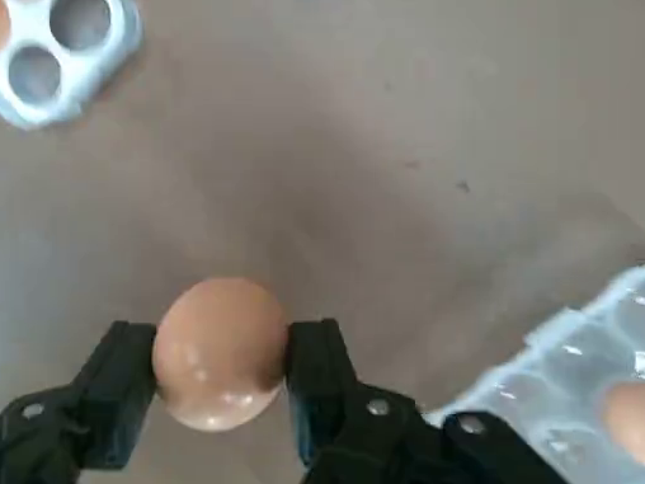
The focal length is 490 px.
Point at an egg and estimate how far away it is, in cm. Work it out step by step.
Pixel: (220, 344)
Edges: (210, 429), (228, 278)
Size in pixels = √((228 − 210)² + (429 − 278)²) = 152 px
Physical size ≈ 3.7 cm
Depth = focal length × physical size / size in pixels = 490 × 3.7 / 152 = 11.9 cm
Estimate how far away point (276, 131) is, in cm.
31.0
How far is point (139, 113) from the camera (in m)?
0.323
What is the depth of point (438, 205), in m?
0.303
